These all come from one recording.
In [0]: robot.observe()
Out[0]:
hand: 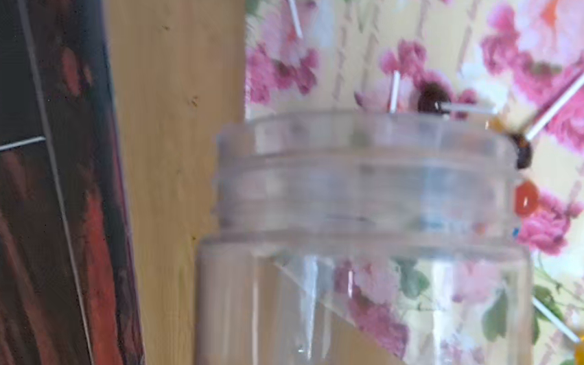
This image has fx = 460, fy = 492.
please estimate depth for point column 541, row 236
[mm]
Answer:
The range from the camera to point column 541, row 236 is 176 mm.
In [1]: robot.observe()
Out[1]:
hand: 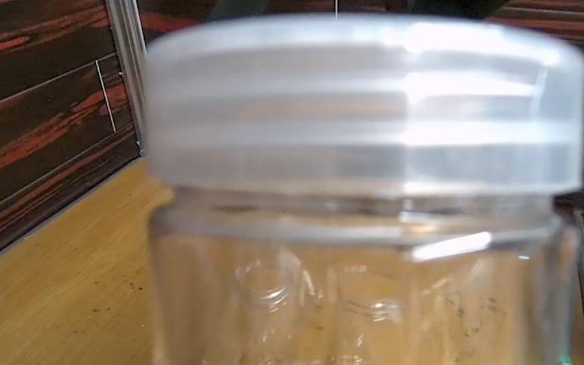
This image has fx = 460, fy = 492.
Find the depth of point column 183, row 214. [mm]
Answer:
As far as I can tell, point column 183, row 214 is 63 mm from the camera.
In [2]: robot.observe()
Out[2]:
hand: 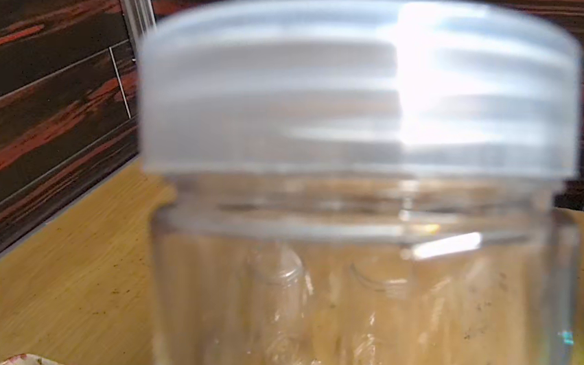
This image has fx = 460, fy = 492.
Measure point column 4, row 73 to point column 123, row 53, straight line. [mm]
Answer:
Measured in 3D, the distance from point column 4, row 73 to point column 123, row 53 is 202 mm.
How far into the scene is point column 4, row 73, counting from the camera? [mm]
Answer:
The distance between the lens and point column 4, row 73 is 617 mm.
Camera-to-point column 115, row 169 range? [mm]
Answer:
As far as I can tell, point column 115, row 169 is 795 mm from the camera.
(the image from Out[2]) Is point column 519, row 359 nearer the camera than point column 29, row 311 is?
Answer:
Yes.
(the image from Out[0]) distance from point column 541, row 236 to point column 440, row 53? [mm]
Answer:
The Euclidean distance from point column 541, row 236 to point column 440, row 53 measures 81 mm.
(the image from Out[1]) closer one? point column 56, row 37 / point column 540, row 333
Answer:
For point column 56, row 37 versus point column 540, row 333, closer to the camera is point column 540, row 333.
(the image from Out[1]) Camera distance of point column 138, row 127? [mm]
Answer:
Along the camera's viewing axis, point column 138, row 127 is 855 mm out.
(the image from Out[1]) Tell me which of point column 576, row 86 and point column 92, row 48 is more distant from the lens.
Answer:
Between point column 576, row 86 and point column 92, row 48, the object deeper in the scene is point column 92, row 48.
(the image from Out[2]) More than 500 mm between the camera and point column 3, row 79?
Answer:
Yes.
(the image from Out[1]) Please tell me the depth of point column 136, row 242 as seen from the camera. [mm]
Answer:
The camera sees point column 136, row 242 at a depth of 624 mm.
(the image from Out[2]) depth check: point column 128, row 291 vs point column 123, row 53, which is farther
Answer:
Looking at point column 128, row 291 and point column 123, row 53, the one further back is point column 123, row 53.
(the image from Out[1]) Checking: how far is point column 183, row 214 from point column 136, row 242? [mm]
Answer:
The 3D distance between point column 183, row 214 and point column 136, row 242 comes to 595 mm.
